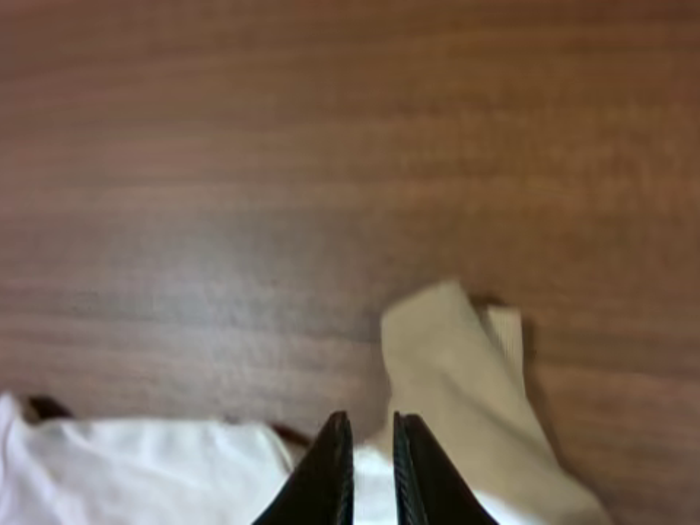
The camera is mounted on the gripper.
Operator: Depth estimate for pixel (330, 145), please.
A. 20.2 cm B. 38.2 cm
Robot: A
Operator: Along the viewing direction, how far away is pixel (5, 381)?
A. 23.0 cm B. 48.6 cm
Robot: A
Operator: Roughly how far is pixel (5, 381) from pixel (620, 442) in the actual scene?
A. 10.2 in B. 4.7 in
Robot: A
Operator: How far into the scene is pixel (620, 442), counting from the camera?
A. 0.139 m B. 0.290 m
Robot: A
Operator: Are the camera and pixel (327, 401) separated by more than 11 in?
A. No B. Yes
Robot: A
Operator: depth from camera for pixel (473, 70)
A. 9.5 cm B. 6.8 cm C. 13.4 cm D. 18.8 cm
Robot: D
